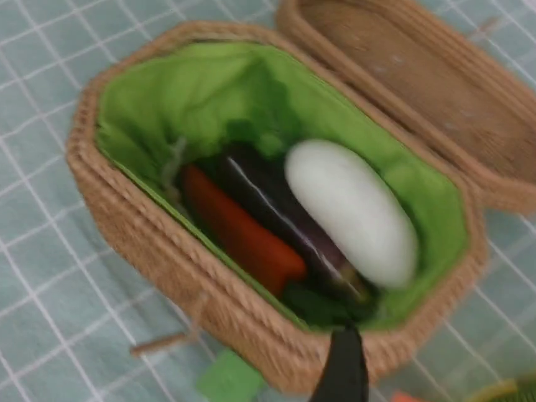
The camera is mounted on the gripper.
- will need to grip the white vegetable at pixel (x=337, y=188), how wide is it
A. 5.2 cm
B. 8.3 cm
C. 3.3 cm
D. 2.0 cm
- A
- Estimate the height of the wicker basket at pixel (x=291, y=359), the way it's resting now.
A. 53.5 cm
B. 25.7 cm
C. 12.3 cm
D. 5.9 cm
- C
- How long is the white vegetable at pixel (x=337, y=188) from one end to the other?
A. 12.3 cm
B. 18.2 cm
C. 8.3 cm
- A
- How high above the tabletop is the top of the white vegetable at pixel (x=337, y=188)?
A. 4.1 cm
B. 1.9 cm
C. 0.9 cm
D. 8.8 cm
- D
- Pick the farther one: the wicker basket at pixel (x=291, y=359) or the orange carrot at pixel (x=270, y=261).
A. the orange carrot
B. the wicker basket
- A
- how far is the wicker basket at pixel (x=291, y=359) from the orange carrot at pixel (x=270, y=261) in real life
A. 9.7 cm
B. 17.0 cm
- A
